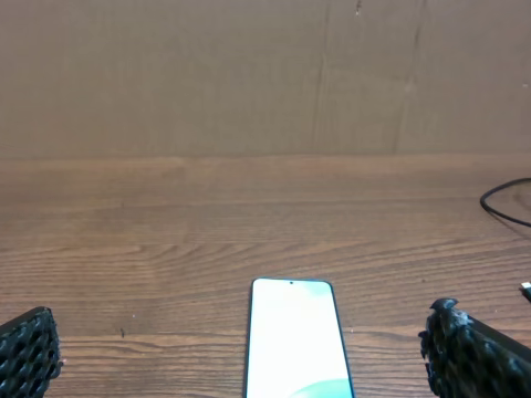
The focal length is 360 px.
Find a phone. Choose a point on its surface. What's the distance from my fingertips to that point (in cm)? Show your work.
Where the fingertips would meet: pixel (227, 327), depth ≈ 9.5 cm
Phone: pixel (298, 358), depth ≈ 26.9 cm
Forward = object depth - fingertip depth = 26.9 - 9.5 = 17.4 cm
Right of the fingertips ≈ 5.1 cm
Down from the fingertips ≈ 8.6 cm
Total distance = √(forward² + right² + down²) = √(17.4² + 5.1² + 8.6²) = 20.1 cm
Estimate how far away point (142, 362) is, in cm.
27.5
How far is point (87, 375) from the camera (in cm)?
26.6
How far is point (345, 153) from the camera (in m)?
0.628
